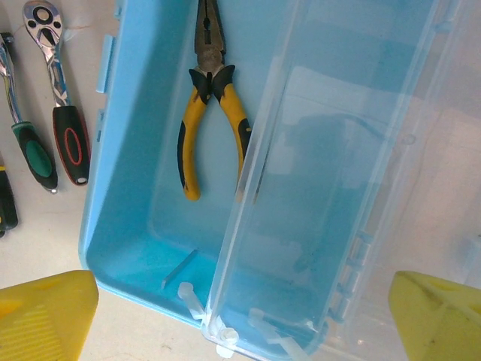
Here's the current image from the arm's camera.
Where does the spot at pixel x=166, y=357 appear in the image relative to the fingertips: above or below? below
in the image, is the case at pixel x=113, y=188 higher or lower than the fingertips higher
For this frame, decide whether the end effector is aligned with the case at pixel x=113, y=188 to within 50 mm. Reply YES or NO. NO
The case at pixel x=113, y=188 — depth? about 191 mm
